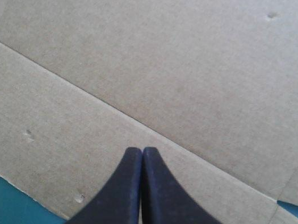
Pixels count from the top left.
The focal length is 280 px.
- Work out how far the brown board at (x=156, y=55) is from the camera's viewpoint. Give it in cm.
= 23.0
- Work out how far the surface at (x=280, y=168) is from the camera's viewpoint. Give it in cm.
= 21.8
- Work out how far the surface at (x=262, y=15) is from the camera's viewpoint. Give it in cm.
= 21.2
